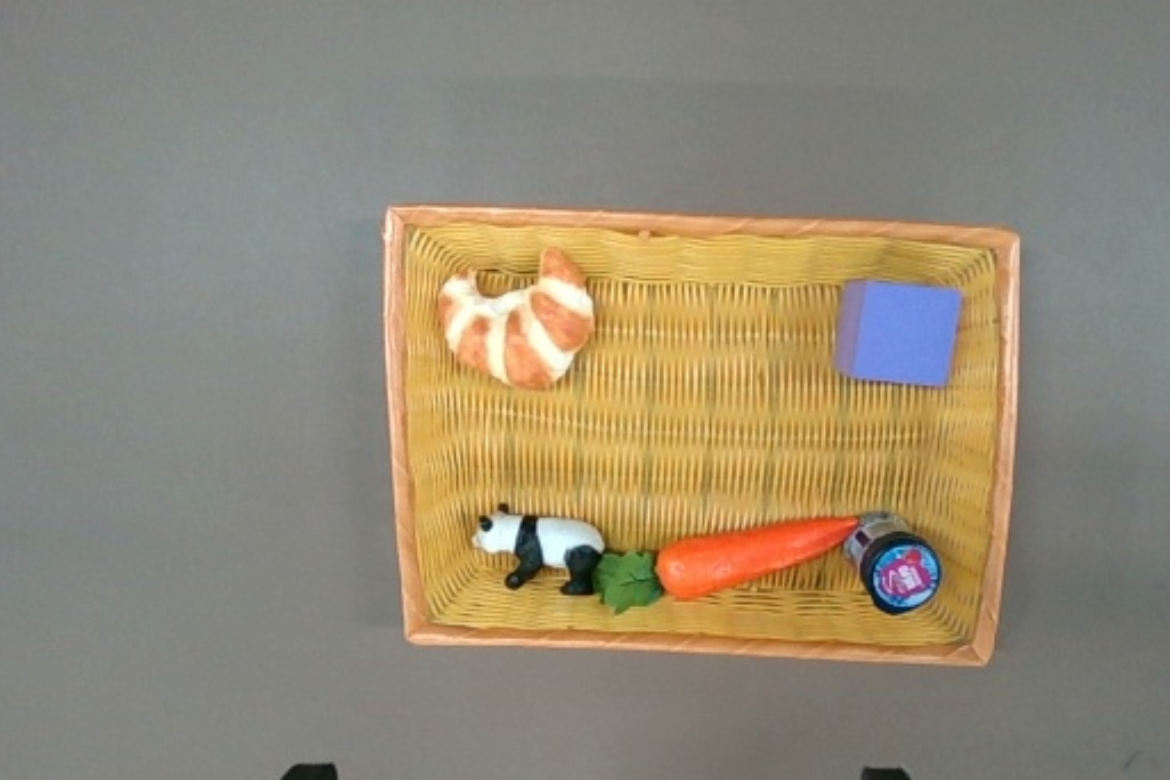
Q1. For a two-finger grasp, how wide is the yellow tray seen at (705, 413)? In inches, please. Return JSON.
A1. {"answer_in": 11.0}

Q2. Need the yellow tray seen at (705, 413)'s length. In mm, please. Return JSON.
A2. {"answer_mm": 396}

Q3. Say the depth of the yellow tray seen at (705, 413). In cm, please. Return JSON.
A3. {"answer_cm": 62.1}

